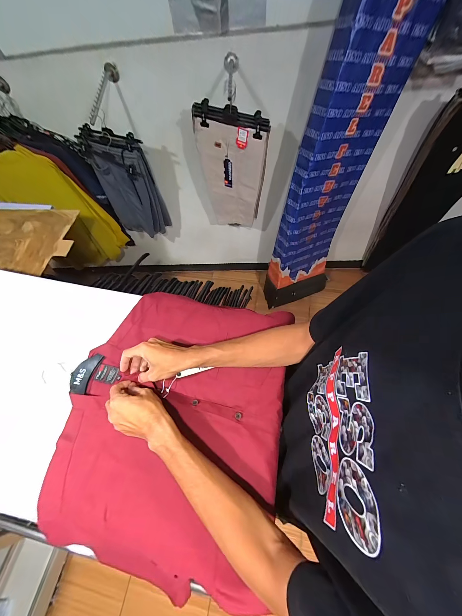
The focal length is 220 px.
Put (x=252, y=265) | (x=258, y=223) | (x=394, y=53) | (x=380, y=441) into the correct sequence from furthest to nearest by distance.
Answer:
(x=252, y=265) > (x=258, y=223) > (x=394, y=53) > (x=380, y=441)

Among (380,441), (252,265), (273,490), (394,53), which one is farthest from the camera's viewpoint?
(252,265)

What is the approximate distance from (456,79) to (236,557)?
1643 millimetres

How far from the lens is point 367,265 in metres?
1.663

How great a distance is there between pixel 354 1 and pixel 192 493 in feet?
3.802

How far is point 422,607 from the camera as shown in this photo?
13.5 centimetres

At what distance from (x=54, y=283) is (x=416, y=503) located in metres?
0.790

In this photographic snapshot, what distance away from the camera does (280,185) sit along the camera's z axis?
125.2 centimetres

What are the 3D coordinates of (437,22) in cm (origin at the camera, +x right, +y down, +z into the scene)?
(64.3, -88.9, 69.1)

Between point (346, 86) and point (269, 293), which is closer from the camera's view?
point (346, 86)

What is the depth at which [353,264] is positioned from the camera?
5.482 feet

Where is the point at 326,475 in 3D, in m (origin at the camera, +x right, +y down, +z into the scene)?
(0.112, 0.197, 0.260)

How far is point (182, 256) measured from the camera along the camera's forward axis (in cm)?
175.7

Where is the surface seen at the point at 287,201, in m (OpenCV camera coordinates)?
(0.286, -0.538, 1.120)

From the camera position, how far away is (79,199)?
1168 mm

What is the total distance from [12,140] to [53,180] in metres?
0.200

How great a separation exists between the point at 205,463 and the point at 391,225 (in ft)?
4.923

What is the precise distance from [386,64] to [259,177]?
1.759 ft

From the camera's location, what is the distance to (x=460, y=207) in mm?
1151

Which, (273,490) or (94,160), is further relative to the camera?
(94,160)

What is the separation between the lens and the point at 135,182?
1.082m

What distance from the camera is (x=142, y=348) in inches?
16.77

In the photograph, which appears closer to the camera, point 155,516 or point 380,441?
point 380,441
